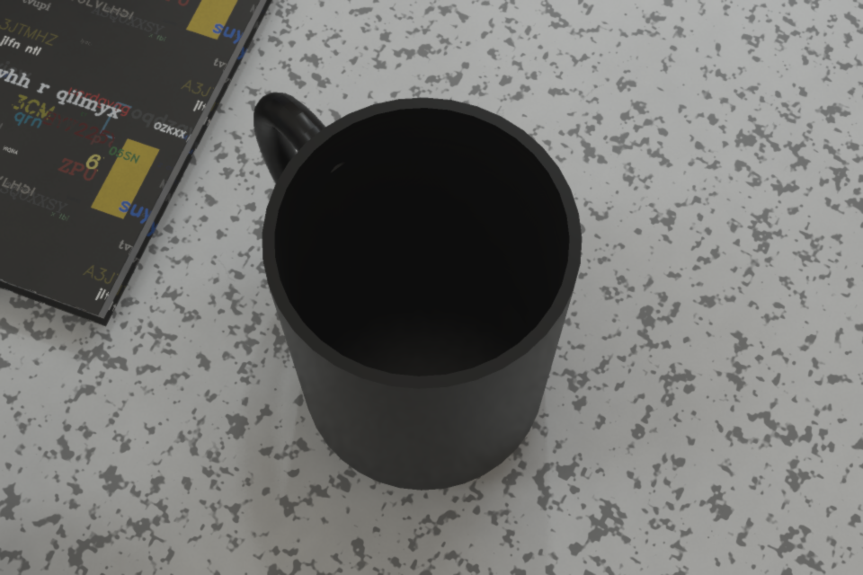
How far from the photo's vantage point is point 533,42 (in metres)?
0.433

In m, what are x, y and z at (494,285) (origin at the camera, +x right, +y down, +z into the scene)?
(0.020, -0.001, 0.391)

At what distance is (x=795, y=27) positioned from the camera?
435 millimetres

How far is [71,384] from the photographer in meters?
0.384

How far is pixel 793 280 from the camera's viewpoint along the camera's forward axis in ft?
1.305

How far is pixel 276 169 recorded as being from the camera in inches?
14.29

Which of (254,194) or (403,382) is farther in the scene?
(254,194)

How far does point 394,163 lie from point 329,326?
7.7 centimetres

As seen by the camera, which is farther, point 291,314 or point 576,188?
point 576,188

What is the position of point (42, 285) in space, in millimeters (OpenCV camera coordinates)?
(-123, -1, 385)

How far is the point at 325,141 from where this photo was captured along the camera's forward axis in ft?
0.989

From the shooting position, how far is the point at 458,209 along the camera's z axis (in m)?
0.355

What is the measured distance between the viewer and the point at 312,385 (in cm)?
31.8

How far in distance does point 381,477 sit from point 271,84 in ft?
0.484

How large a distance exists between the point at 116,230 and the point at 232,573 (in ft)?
0.381

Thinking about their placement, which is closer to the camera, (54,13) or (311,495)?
(311,495)

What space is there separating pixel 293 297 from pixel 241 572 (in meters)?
0.090
